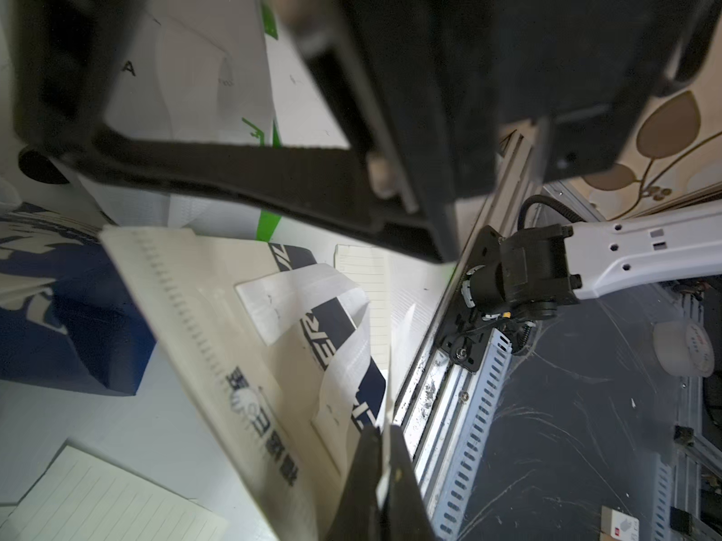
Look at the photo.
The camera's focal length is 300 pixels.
Which is nearer to us in this shot, point (384, 522) or point (523, 456)?
a: point (384, 522)
b: point (523, 456)
Answer: a
Estimate how far from the lens point (39, 455) is.
a: 80 millimeters
b: 247 millimeters
c: 46 millimeters
d: 141 millimeters
Answer: b
is point (82, 394) further away than 600 millimeters from cam
a: Yes
b: No
Answer: b
What is the depth value of point (139, 401)?
a: 426 millimeters
b: 273 millimeters
Answer: b
